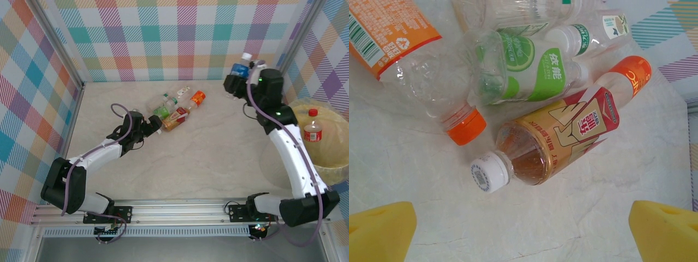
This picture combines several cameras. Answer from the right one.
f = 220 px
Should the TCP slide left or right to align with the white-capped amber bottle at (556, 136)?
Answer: right
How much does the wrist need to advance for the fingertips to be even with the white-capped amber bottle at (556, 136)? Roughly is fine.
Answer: 10 centimeters
